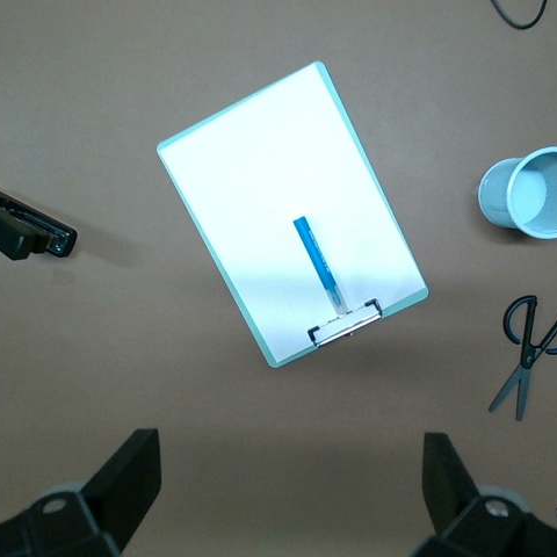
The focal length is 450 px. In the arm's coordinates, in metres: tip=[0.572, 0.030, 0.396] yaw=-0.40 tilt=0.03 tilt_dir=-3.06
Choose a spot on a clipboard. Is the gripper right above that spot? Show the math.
Clipboard: pixel (280, 159)
Where the gripper would land: (322, 287)
Error right in the image ≈ -0.049 m
Error up in the image ≈ 0.154 m
Image right, in the arm's axes = (cos(yaw), sin(yaw)) = (cos(-0.40), sin(-0.40)) = (0.921, -0.389)
Image up, in the arm's axes = (-sin(yaw), cos(yaw)) = (0.389, 0.921)
Move = error right * image right + error up * image up = -0.049 * (0.921, -0.389) + 0.154 * (0.389, 0.921) = (0.015, 0.161) m
New position = tip + move = (0.572, 0.030) + (0.015, 0.161) = (0.587, 0.191) m
Distance to move = sqrt(0.015^2 + 0.161^2) = 0.162 m
Lined up (within 0.02 m)? 0.162 >= 0.02, so no
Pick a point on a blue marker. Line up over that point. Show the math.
Blue marker: pixel (303, 226)
Where the gripper would land: (322, 287)
Error right in the image ≈ -0.022 m
Error up in the image ≈ 0.074 m
Image right, in the arm's axes = (cos(yaw), sin(yaw)) = (cos(-0.40), sin(-0.40)) = (0.921, -0.389)
Image up, in the arm's axes = (-sin(yaw), cos(yaw)) = (0.389, 0.921)
Move = error right * image right + error up * image up = -0.022 * (0.921, -0.389) + 0.074 * (0.389, 0.921) = (0.009, 0.077) m
New position = tip + move = (0.572, 0.030) + (0.009, 0.077) = (0.581, 0.107) m
Distance to move = sqrt(0.009^2 + 0.077^2) = 0.078 m
Lined up to begin with (within 0.02 m)? 0.078 >= 0.02, so no
